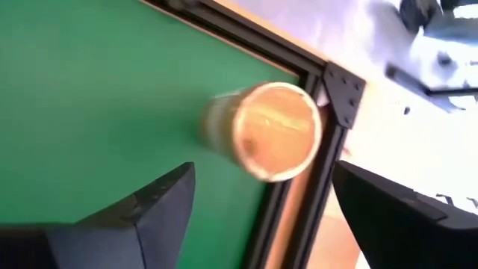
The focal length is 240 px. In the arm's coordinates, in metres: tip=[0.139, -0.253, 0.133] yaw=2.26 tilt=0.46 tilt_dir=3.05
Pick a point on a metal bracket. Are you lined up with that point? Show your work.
Metal bracket: pixel (344, 84)
Where the gripper would land: (237, 164)
Gap right in the image: about 0.168 m
Gap up in the image: about 0.072 m
Image right, in the arm's axes = (cos(yaw), sin(yaw)) = (cos(2.26), sin(2.26)) = (-0.636, 0.772)
Image up, in the arm's axes = (-sin(yaw), cos(yaw)) = (-0.772, -0.636)
Move = gap right * image right + gap up * image up = 0.168 * (-0.636, 0.772) + 0.072 * (-0.772, -0.636) = (-0.162, 0.084) m
Goal = tip + move = (0.139, -0.253) + (-0.162, 0.084) = (-0.023, -0.169) m
Length of the move = sqrt((-0.162)^2 + 0.084^2) = 0.182 m
Lined up (within 0.02 m)? 0.182 >= 0.02, so no
